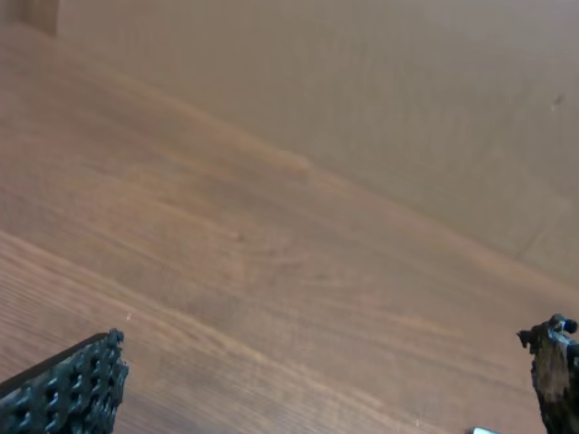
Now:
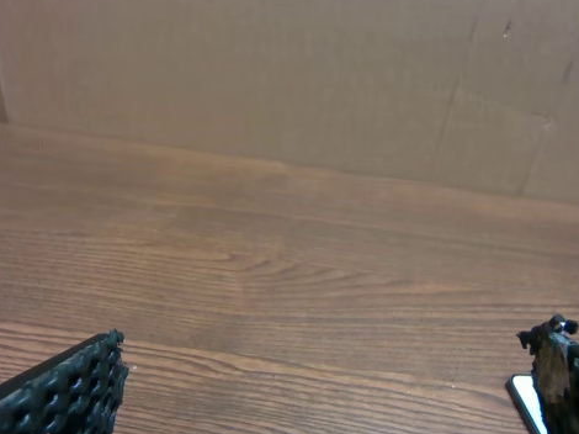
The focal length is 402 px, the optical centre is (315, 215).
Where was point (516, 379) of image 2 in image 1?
[475, 430]
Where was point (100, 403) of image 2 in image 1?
on the gripper
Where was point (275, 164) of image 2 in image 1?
[299, 158]
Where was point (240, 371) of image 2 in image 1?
[226, 351]
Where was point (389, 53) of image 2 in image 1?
[441, 89]
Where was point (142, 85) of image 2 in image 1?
[196, 43]
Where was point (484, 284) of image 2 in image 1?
[467, 334]
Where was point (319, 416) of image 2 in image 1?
[290, 415]
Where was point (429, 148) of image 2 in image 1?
[448, 189]
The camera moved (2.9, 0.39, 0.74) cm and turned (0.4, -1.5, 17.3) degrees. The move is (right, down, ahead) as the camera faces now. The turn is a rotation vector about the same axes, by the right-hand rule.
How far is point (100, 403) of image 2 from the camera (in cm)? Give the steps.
Same point in image 1: it moves with the camera, so can't triangulate
Depth by eye: about 8.2 cm
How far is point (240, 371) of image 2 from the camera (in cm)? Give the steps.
Same point in image 1: (226, 351)
Lens distortion: small
With the camera's turn undone = (226, 351) rotated by (-0.4, 1.5, -17.3) degrees = (281, 372)
Disparity in x = 281 - 240 = 41 px
Pixels from centre = 281 - 315 = -34 px
Depth = (focal length * move right - pixels from centre * move ahead) / disparity = (402 * 2.9 - (-34) * 0.74) / 41 = (1165.8 - (-25.16)) / 41 = 1190.96 / 41 = 29.0 cm
